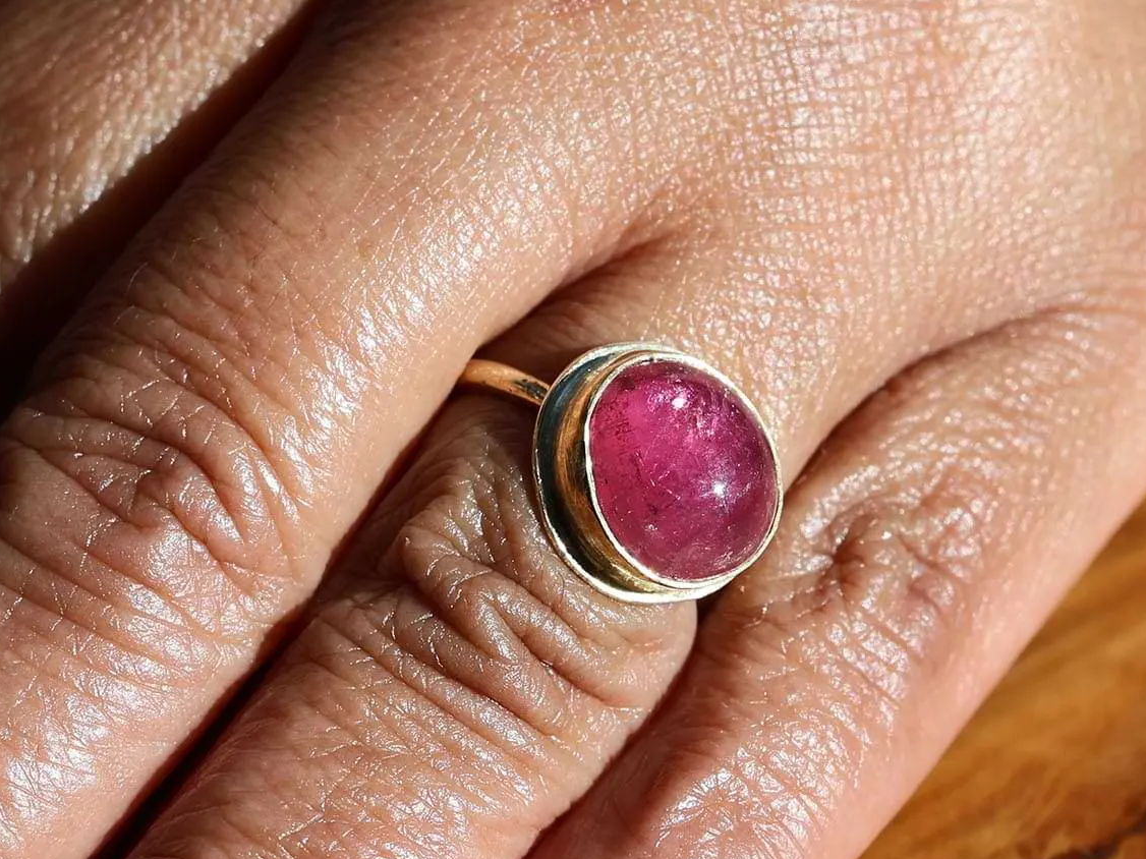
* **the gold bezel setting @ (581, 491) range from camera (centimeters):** 17
